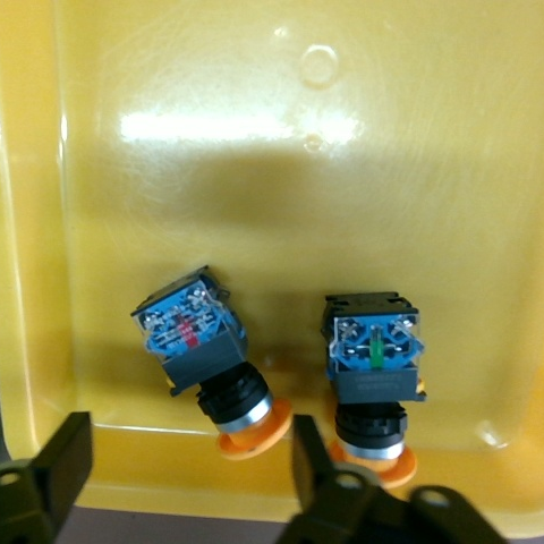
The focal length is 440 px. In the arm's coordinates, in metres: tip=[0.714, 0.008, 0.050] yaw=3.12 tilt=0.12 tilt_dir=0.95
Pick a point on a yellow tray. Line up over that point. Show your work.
Yellow tray: at (313, 150)
Spot straight below the gripper: (202, 400)
Offset right in the image ≈ 0.047 m
Offset up in the image ≈ 0.103 m
Image right, in the arm's axes = (cos(yaw), sin(yaw)) = (cos(3.12), sin(3.12)) = (-1.000, 0.022)
Image up, in the arm's axes = (-sin(yaw), cos(yaw)) = (-0.022, -1.000)
Move = offset right × image right + offset up × image up = 0.047 × (-1.000, 0.022) + 0.103 × (-0.022, -1.000) = (-0.049, -0.102) m
New position = tip + move = (0.714, 0.008) + (-0.049, -0.102) = (0.665, -0.094) m
Distance to move = √((-0.049)² + (-0.102)²) = 0.113 m
Lined up before the move (within 0.02 m)? 0.113 ≥ 0.02, so no
